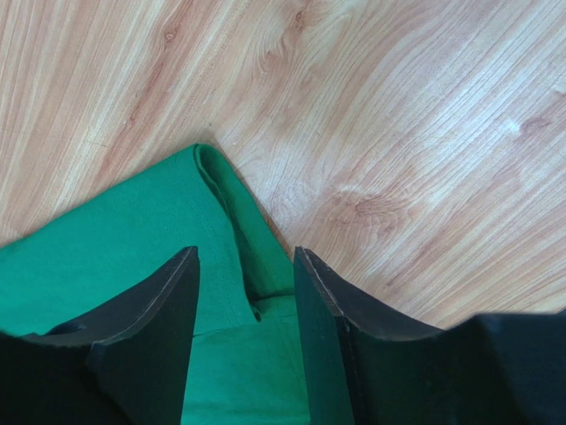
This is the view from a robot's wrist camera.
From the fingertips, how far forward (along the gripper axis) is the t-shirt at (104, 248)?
73 mm

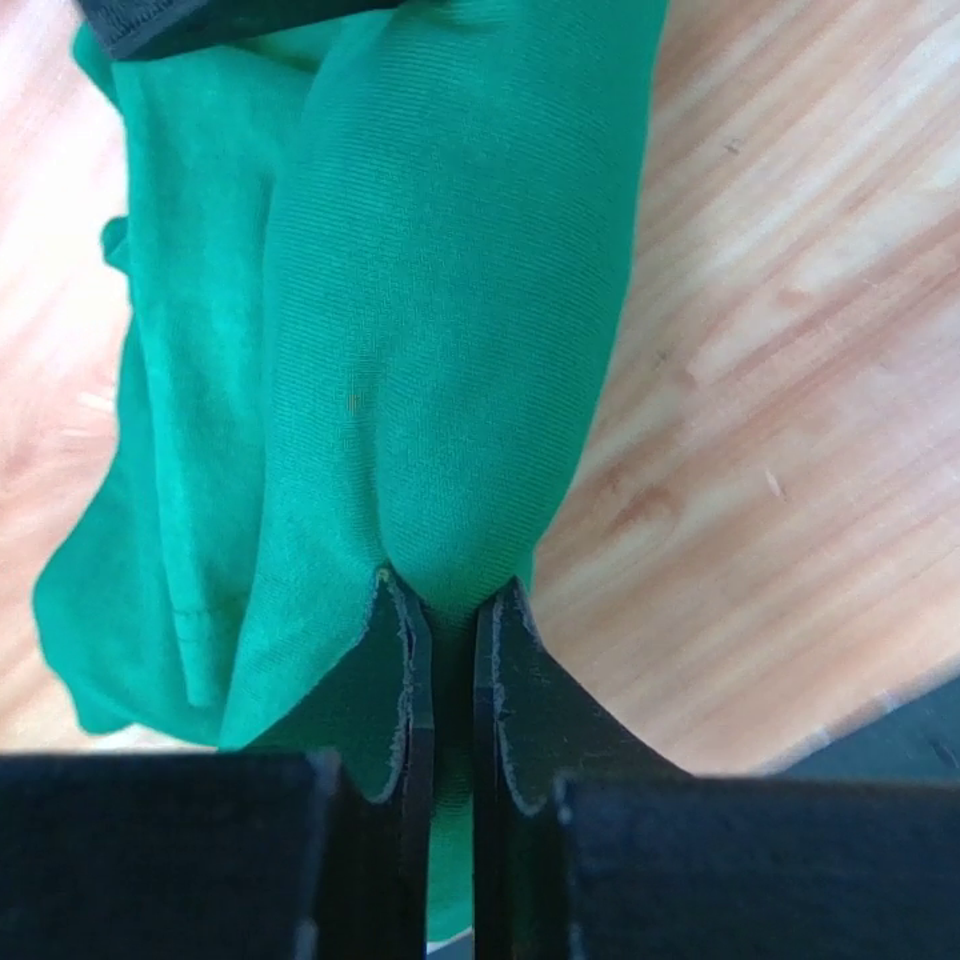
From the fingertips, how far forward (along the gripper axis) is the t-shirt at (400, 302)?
20 mm

